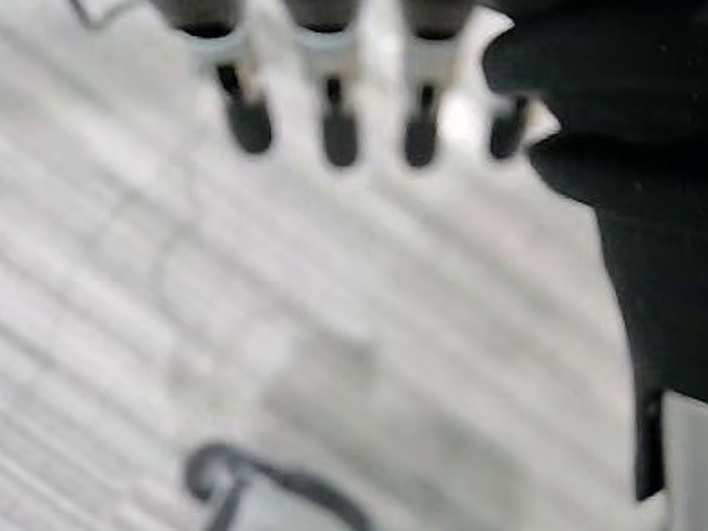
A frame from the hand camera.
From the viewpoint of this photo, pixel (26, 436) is 46 cm away.
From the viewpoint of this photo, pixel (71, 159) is 52 cm away.
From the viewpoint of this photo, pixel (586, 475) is 56 cm away.
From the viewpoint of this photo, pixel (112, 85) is 55 cm away.
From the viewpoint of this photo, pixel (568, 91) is 6 cm away.
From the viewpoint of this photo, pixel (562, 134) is 7 cm away.
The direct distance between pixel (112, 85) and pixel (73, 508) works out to 40 cm.
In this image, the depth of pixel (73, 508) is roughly 45 cm.
